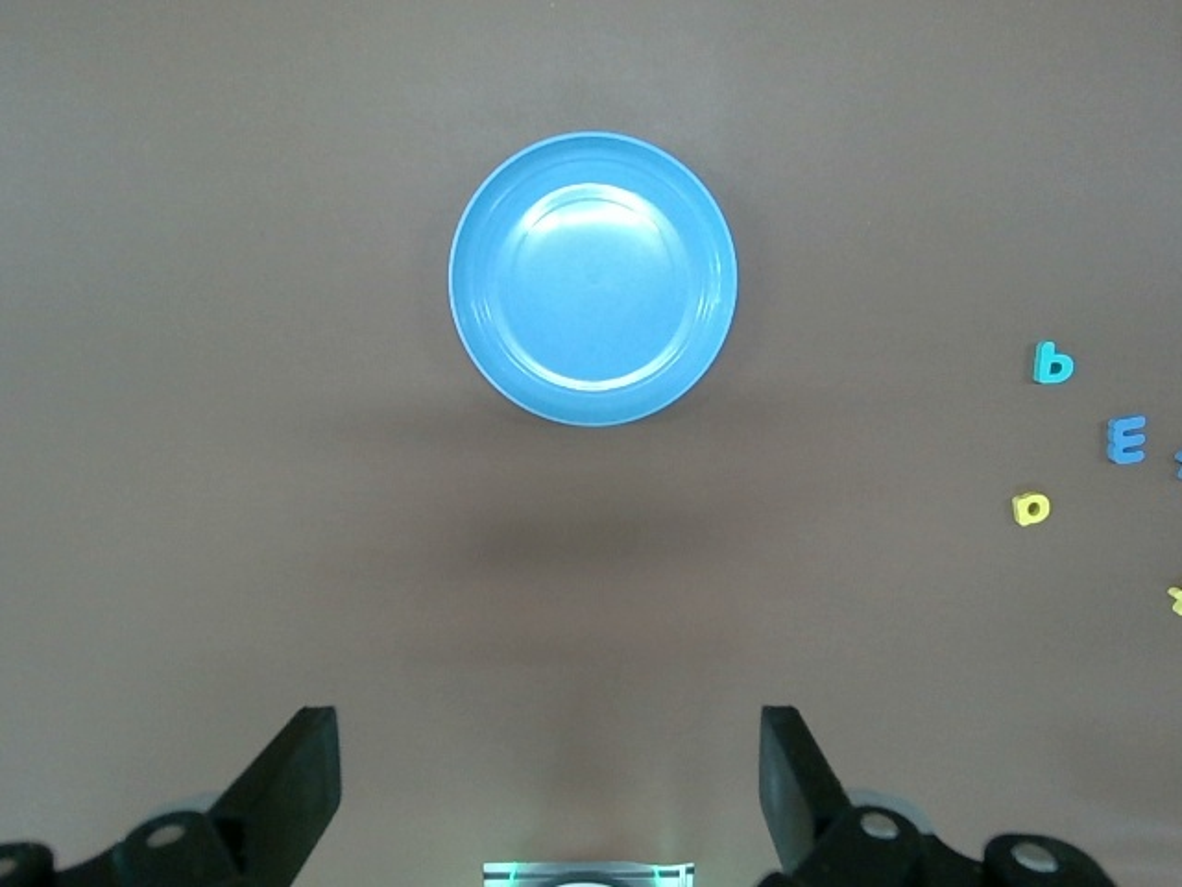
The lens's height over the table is 524 millimeters.
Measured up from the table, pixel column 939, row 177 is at 0 millimeters.
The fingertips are 382 millimeters off the table.
